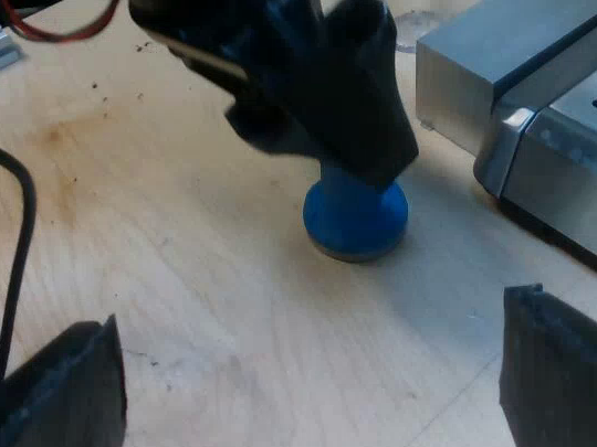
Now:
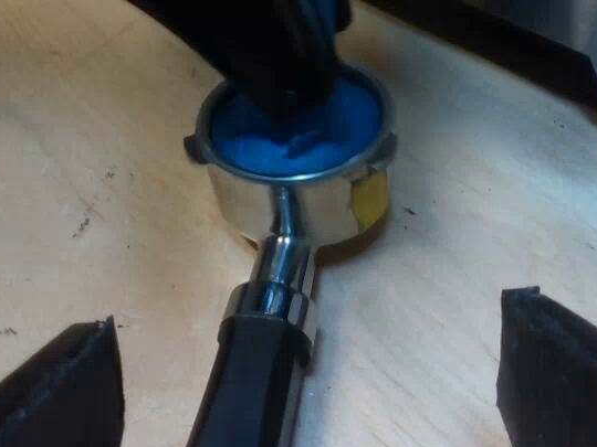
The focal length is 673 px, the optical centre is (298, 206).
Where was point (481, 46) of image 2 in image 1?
out of view
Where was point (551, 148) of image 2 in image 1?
out of view
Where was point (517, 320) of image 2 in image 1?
on the gripper
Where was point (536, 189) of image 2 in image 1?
out of view
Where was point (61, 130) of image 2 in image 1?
out of view
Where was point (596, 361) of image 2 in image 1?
on the gripper
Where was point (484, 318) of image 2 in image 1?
out of view
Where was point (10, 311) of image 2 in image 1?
out of view
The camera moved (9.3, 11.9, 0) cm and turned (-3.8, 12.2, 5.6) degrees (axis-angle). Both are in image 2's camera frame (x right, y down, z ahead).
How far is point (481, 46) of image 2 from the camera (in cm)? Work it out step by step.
In image 1: out of view, so can't triangulate
Depth by eye ≈ 27.6 cm
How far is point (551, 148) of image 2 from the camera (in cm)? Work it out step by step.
In image 1: out of view, so can't triangulate
Depth by eye ≈ 24.3 cm
